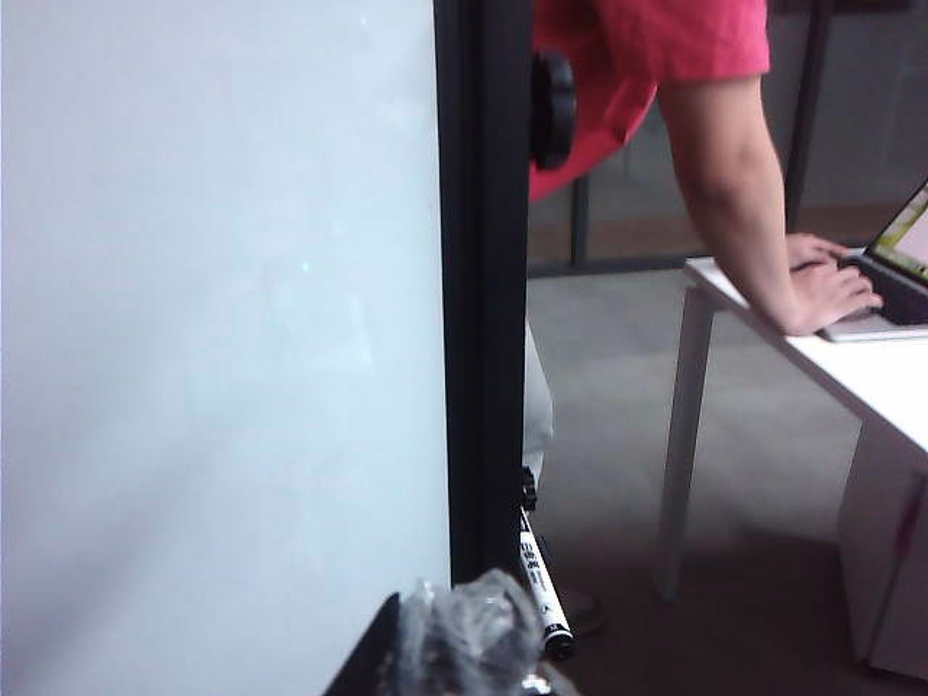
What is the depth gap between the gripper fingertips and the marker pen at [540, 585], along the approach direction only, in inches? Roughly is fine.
7
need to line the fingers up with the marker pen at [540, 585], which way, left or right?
right
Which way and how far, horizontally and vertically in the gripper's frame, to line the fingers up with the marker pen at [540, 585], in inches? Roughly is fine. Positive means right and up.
2, -8
